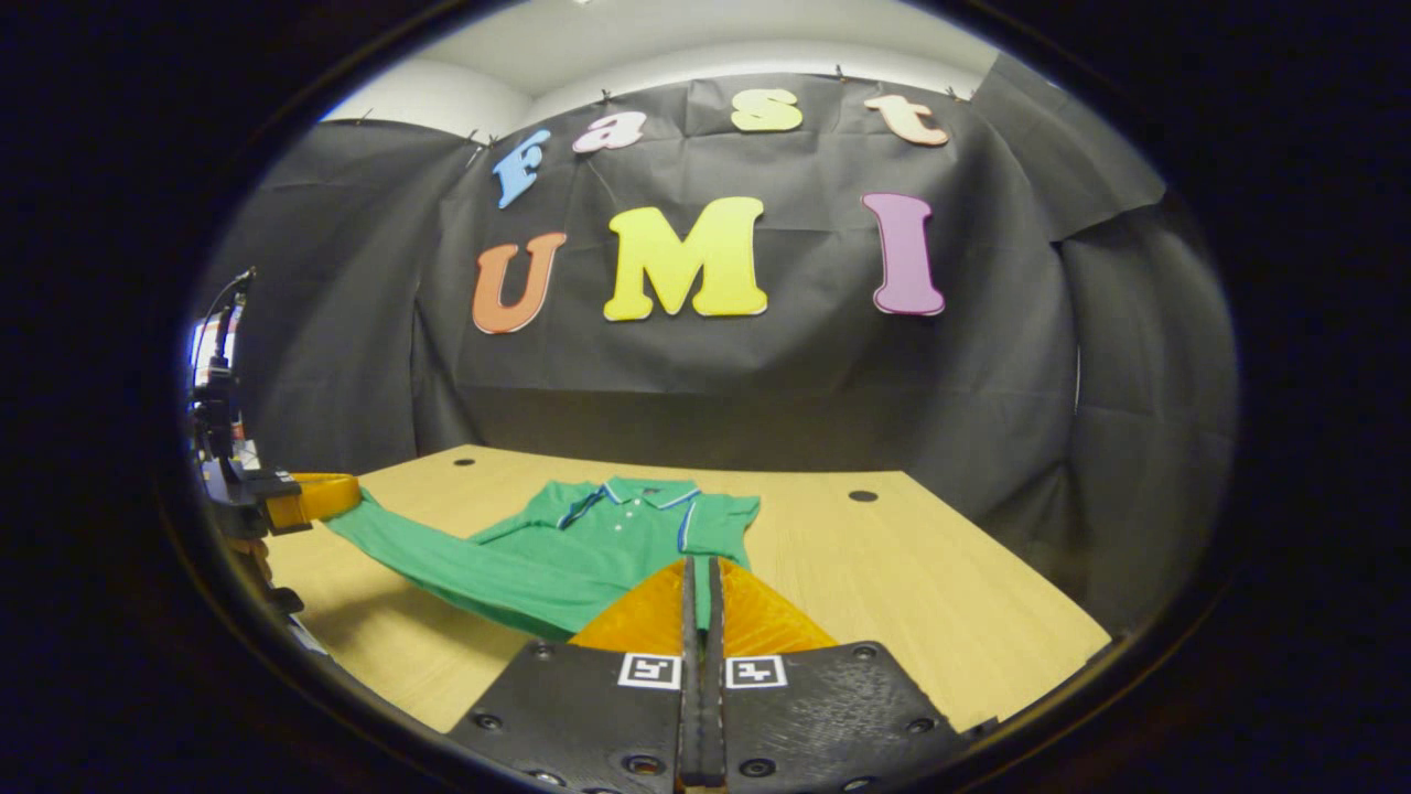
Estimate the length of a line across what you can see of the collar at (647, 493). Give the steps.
Physical size ~ 15.5 cm
Edge pixels: (604, 491), (694, 496)
Size in the image = sqrt((694 - 604)**2 + (496 - 491)**2) = 90 px
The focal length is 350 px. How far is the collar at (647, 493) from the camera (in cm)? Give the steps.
Distance = focal length * physical size / size in the image = 350 * 15.5 / 90 = 60.3 cm
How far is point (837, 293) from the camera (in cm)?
60.2
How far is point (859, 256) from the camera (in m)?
0.581
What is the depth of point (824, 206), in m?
0.606
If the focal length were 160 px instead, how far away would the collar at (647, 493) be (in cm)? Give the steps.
Distance = focal length * physical size / size in the image = 160 * 15.5 / 90 = 27.6 cm
